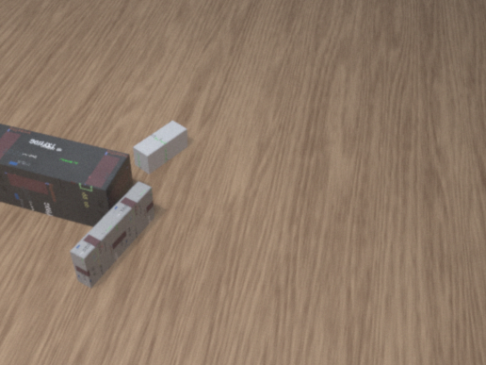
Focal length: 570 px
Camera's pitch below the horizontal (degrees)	45
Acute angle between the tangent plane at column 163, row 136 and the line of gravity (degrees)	90
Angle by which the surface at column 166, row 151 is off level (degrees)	90
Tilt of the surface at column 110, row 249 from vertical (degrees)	0
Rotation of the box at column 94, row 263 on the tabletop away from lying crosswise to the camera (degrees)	61
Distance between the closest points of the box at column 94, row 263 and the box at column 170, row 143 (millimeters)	61
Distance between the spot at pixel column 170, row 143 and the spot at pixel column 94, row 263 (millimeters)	196
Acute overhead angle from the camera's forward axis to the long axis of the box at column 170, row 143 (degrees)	37
